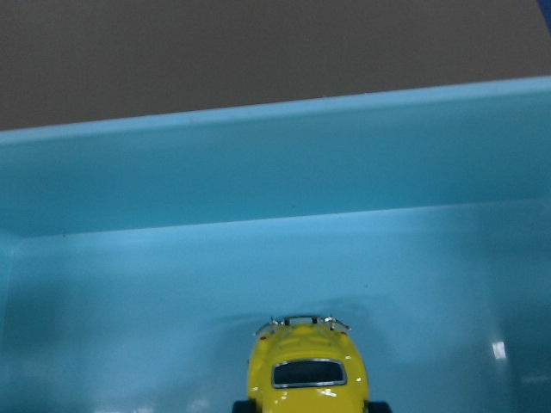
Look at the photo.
Along the camera's viewing axis, pixel x=73, y=213 is 198mm out.
The image puts pixel x=465, y=171 at a depth of 175mm.
The depth of pixel x=225, y=369 is 198mm.
